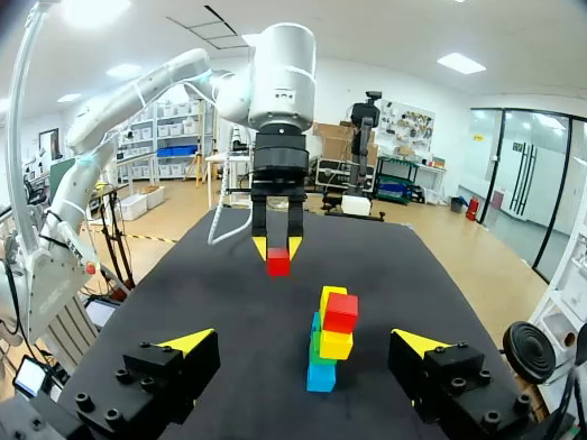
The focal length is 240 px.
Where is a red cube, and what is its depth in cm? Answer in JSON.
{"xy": [341, 309], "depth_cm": 22.2}
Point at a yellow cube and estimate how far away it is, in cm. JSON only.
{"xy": [336, 345], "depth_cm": 22.6}
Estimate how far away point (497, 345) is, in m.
1.203
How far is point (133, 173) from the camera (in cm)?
391.8
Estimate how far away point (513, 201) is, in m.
2.890
